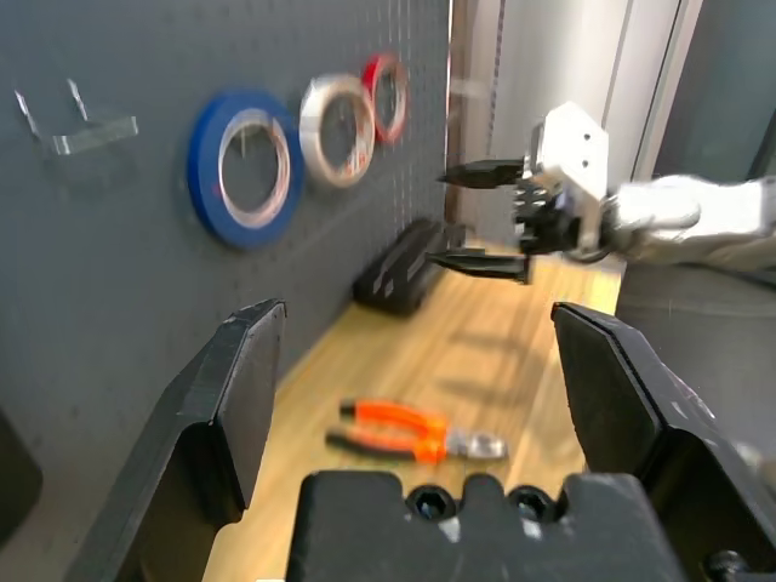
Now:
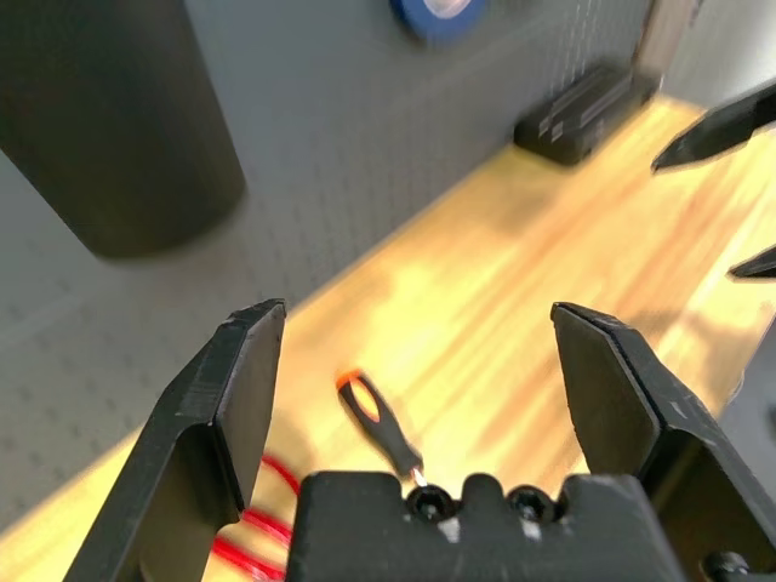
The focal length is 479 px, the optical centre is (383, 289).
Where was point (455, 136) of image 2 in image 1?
[294, 312]
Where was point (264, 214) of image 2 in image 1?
[94, 442]
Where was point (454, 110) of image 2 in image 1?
[288, 292]
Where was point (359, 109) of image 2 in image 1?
[187, 318]
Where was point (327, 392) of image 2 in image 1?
out of view
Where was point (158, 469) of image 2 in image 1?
on the gripper
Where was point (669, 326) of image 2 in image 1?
[513, 457]
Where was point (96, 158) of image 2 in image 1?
out of view
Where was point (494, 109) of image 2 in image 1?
[328, 280]
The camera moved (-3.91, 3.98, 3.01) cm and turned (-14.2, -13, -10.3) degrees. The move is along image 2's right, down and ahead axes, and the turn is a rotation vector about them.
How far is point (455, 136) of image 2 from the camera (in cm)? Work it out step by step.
Match in image 1: (294, 312)
Lens distortion: small
Without the rotation = (294, 312) rotated by (14.2, 13, 10.3) degrees = (411, 186)
Shift in y = 186 − 136 = 50 px
Pixels from centre = 186 − 289 = -103 px
Depth = (focal length × move down − pixels from centre × move ahead) / shift = (479 × 3.98 − (-103) × 3.01) / 50 = (1906.42 − (-310.03)) / 50 = 2216.45 / 50 = 44.3 cm
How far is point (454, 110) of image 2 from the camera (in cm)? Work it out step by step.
Match in image 1: (288, 292)
Lens distortion: small
Without the rotation = (288, 292) rotated by (14.2, 13, 10.3) degrees = (408, 165)
Shift in y = 165 − 110 = 55 px
Pixels from centre = 165 − 289 = -124 px
Depth = (focal length × move down − pixels from centre × move ahead) / shift = (479 × 3.98 − (-124) × 3.01) / 55 = (1906.42 − (-373.24)) / 55 = 2279.66 / 55 = 41.4 cm
